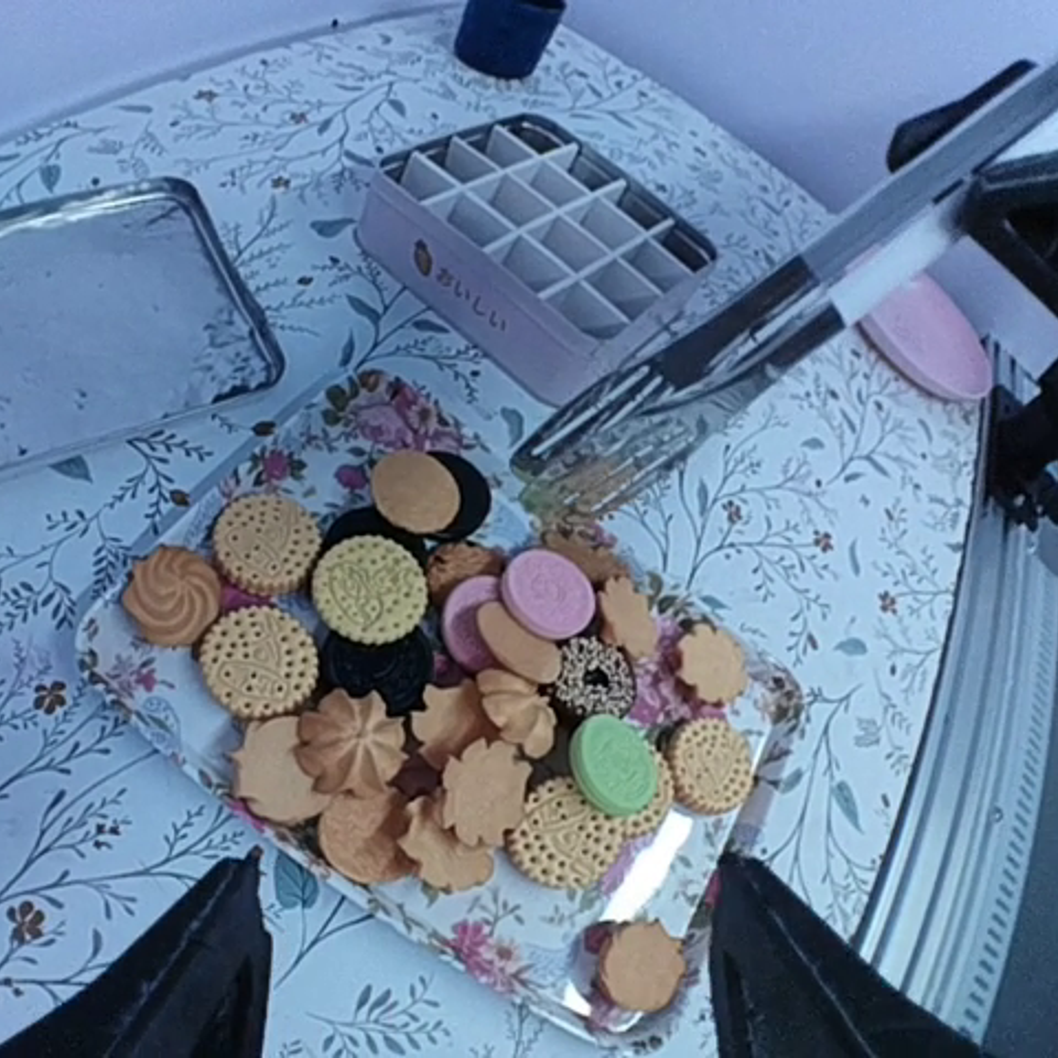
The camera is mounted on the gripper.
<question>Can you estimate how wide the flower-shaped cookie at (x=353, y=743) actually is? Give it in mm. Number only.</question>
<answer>38</answer>
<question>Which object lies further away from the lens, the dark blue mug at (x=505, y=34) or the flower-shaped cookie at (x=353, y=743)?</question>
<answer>dark blue mug</answer>
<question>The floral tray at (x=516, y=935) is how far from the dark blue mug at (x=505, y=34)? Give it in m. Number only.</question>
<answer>0.686</answer>
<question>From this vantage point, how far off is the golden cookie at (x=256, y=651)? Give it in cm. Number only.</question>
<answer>28.5</answer>
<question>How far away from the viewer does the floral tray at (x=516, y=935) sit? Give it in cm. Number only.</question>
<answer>27.2</answer>
